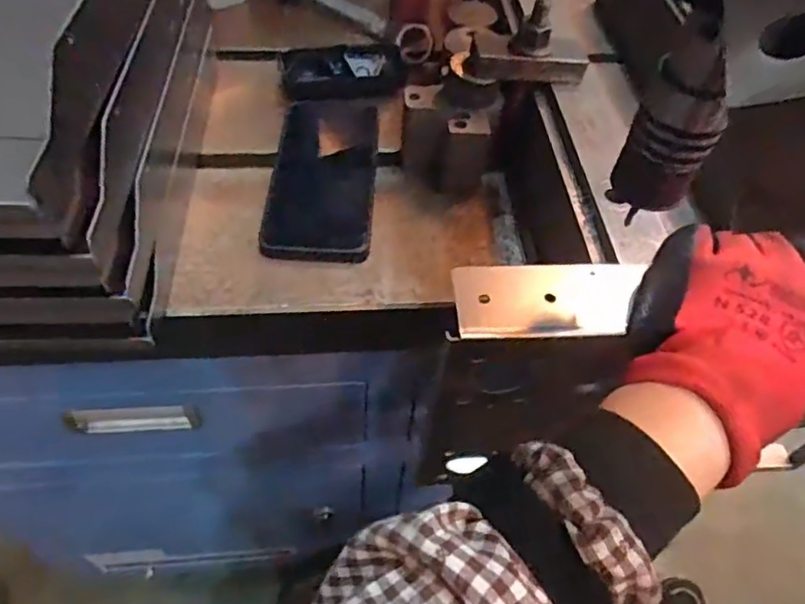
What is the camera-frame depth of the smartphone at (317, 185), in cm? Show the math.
Edge pixels: (319, 101), (319, 261)
Real size across the view ≈ 12.5 cm
Apparent size = 261 - 101 = 160 px
Focal length ≈ 600 px
Depth = focal length × real size / apparent size = 600 × 12.5 / 160 = 46.9 cm
